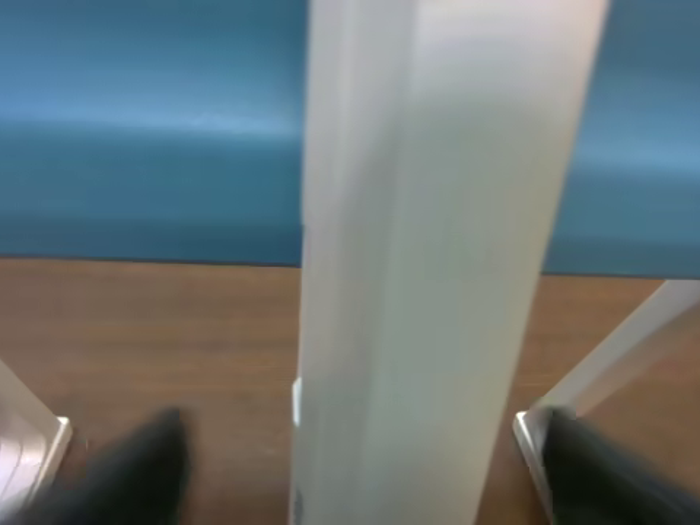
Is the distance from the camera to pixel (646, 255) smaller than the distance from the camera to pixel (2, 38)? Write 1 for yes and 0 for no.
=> 0
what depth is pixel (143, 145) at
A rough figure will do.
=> 0.07 m
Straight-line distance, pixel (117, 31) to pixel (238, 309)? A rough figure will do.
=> 0.32 m
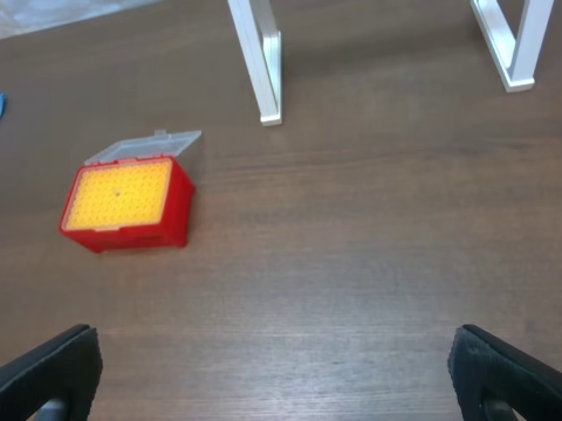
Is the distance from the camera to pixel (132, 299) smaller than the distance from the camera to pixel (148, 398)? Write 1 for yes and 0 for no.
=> 0
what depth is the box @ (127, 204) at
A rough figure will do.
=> 0.40 m
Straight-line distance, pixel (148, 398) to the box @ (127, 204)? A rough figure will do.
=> 0.19 m
